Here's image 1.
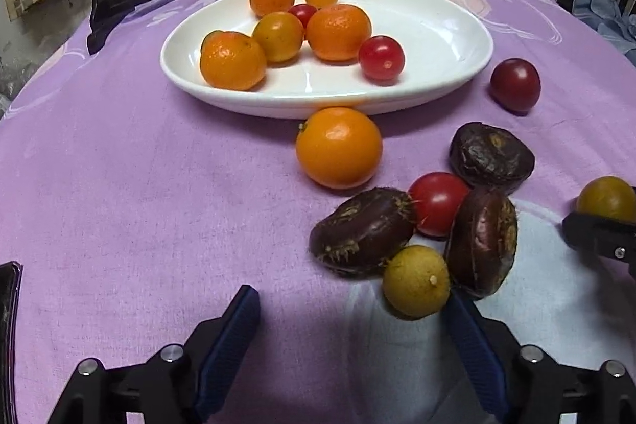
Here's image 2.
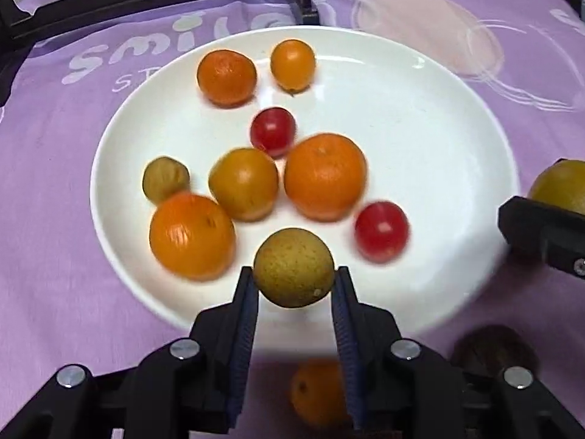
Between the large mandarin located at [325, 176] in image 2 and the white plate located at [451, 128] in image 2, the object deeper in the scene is the white plate.
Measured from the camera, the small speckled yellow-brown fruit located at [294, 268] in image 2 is 10.5 centimeters away.
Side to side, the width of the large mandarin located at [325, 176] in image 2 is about 4.3 centimeters.
